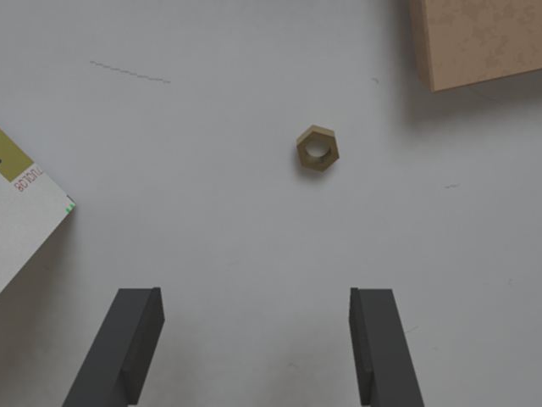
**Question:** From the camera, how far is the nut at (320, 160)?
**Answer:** 18 cm

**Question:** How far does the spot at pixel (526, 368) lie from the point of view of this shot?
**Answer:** 22 cm

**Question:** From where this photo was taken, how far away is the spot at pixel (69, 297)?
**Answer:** 21 cm

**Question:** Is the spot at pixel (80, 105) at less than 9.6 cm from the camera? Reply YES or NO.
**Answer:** NO

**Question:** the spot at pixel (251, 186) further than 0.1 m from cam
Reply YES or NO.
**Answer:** YES

